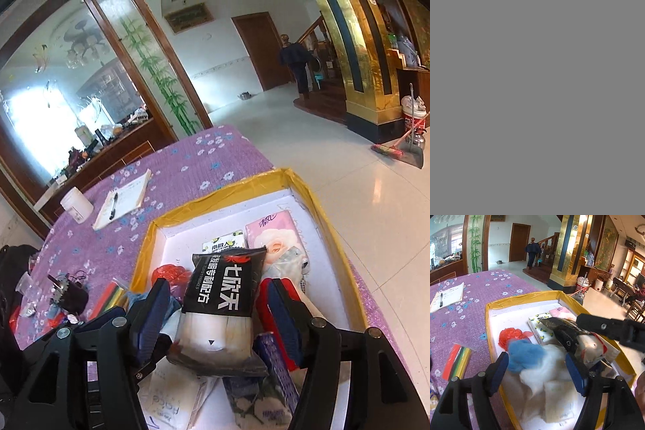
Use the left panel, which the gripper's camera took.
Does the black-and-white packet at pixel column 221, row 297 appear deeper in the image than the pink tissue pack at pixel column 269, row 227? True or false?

false

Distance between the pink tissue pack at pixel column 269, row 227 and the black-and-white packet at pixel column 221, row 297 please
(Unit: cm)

10.5 cm

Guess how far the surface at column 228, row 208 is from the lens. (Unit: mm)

292 mm

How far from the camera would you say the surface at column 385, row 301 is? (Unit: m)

0.633 m

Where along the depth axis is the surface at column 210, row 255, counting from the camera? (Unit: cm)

17.9 cm

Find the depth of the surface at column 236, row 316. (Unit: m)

0.119 m

